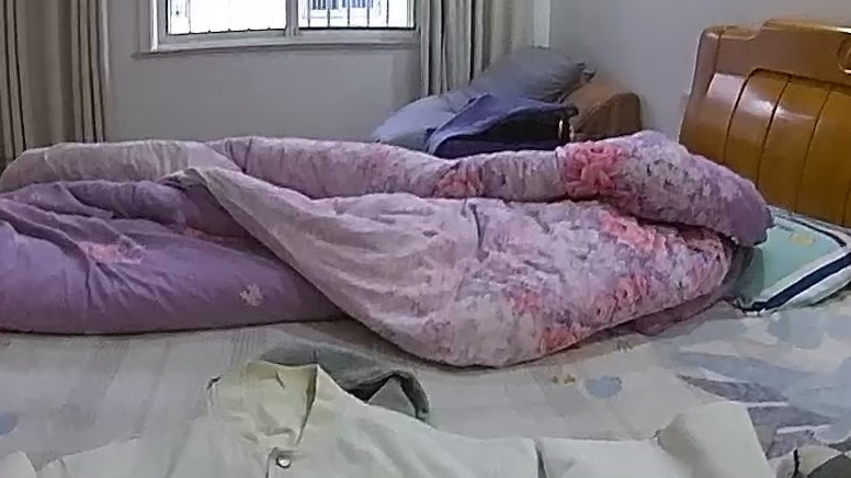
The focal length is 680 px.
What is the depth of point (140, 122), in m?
3.211
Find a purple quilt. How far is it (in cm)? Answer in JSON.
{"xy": [509, 257], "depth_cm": 105.2}
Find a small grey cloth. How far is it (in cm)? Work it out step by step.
Pixel: (374, 380)
Endpoints: (279, 344), (429, 402)
Span in the image = √((429 − 279)² + (402 − 344)²) = 161 px
Real span ≈ 20.9 cm
Depth = focal length × real span / span in the image = 680 × 20.9 / 161 = 88.3 cm
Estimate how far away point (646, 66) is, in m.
2.401
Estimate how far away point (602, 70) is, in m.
2.776
